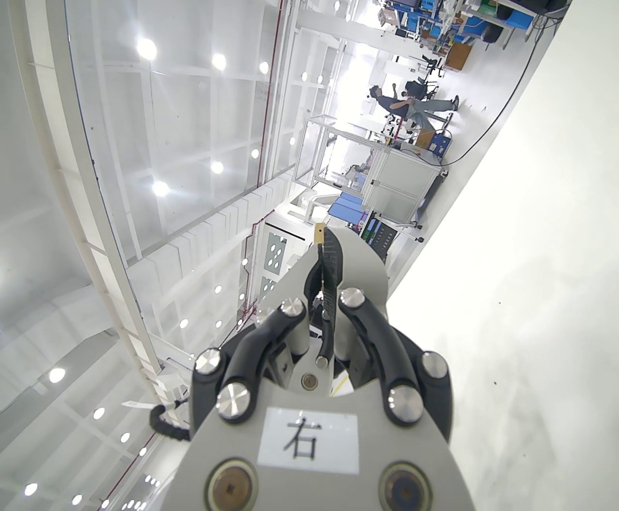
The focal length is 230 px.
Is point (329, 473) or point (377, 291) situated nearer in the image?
point (329, 473)

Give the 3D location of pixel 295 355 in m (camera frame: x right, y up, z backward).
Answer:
(-0.006, -0.054, -0.105)

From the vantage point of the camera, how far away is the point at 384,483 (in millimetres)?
50

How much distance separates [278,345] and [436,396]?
5.8 cm

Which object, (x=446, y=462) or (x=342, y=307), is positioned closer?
(x=446, y=462)

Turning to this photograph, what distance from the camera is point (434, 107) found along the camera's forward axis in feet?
12.362

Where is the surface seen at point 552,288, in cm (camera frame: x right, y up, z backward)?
(22.1, -4.6, -19.5)

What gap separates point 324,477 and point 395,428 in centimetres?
2.3

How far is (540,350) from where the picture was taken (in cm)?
18.2

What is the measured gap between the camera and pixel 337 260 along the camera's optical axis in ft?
0.393

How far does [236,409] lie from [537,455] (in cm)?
23.5

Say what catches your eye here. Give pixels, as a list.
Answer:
- key (318, 233)

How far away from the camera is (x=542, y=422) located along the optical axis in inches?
6.01

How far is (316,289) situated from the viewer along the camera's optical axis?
0.128 m

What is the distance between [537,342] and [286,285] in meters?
0.236

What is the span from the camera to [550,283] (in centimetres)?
19.9

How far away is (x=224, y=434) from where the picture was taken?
2.33 inches

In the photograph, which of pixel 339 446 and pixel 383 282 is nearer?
pixel 339 446
